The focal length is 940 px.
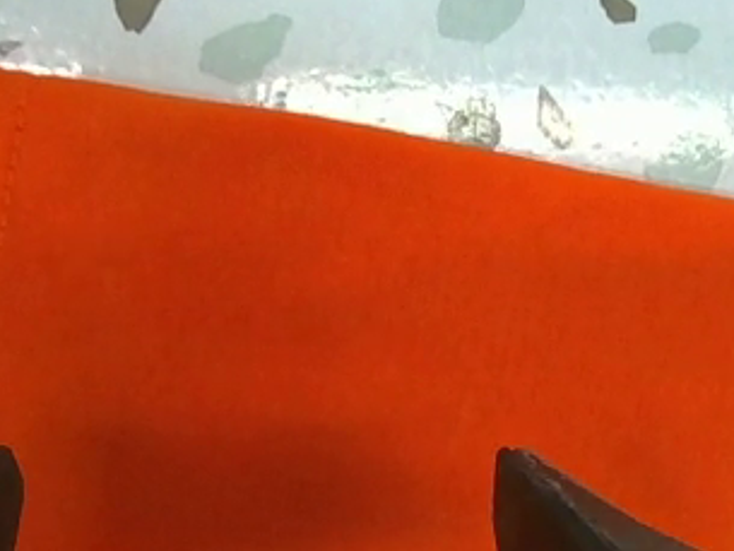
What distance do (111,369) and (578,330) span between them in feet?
0.321

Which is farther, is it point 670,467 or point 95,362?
point 670,467

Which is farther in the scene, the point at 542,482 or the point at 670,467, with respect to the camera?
the point at 670,467

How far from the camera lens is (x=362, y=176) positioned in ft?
0.638

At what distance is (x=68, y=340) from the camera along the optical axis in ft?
0.605

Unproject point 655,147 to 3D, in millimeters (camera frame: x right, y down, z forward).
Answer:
(63, -28, 212)

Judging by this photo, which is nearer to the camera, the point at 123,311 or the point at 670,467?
the point at 123,311

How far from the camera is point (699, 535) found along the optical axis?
20.9cm

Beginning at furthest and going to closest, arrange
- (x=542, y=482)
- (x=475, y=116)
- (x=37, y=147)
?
(x=475, y=116), (x=37, y=147), (x=542, y=482)

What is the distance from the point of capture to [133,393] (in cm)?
18.7

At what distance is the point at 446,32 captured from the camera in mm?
204

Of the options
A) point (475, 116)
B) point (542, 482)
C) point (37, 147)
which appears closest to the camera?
point (542, 482)

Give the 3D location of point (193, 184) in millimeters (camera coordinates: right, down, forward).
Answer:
(-35, -18, 189)

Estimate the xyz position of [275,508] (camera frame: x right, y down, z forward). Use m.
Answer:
(-0.019, 0.048, 0.192)

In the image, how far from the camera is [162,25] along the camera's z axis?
7.68 inches

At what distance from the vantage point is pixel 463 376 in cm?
19.9

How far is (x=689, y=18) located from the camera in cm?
21.1

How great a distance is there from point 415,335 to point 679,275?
0.191 feet

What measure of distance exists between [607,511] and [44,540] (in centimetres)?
12.1

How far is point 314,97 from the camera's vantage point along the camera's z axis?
0.201 m

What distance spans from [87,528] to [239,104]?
0.305ft

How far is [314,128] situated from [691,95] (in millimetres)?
85

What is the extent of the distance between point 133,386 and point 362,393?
0.047 metres
